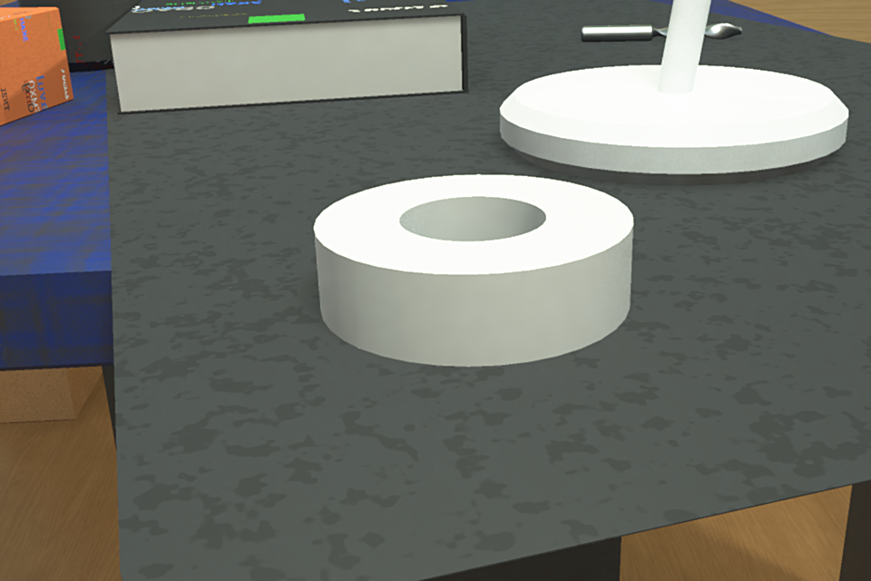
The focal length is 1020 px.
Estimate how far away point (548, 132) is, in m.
0.315
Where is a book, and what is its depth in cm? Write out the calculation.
Position in the image: (285, 53)
Edge pixels: (113, 58), (466, 36)
Size in pixels = sqrt((466 - 113)^2 + (58 - 36)^2) = 354 px
Real size: about 14.9 cm
Depth = focal length * real size / size in pixels = 1020 * 14.9 / 354 = 42.9 cm
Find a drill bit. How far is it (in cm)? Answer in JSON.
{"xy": [648, 33], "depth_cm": 56.3}
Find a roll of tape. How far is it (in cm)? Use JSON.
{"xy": [474, 282], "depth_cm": 18.9}
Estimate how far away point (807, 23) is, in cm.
262.8
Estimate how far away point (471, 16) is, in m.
0.698
